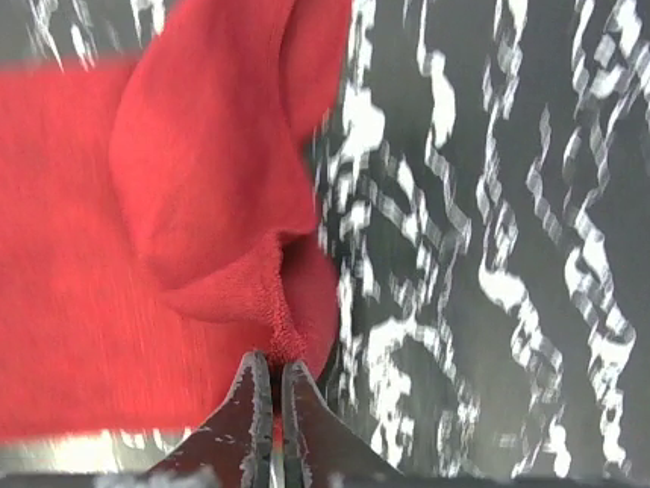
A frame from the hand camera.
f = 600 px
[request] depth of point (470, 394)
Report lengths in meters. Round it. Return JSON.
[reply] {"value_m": 0.37}
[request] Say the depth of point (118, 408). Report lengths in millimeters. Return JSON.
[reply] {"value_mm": 360}
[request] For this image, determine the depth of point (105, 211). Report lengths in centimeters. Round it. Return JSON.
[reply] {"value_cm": 38}
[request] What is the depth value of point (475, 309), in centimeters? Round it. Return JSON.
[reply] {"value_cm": 38}
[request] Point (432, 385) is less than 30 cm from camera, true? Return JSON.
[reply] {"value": false}
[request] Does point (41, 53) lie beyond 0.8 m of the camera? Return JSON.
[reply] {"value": false}
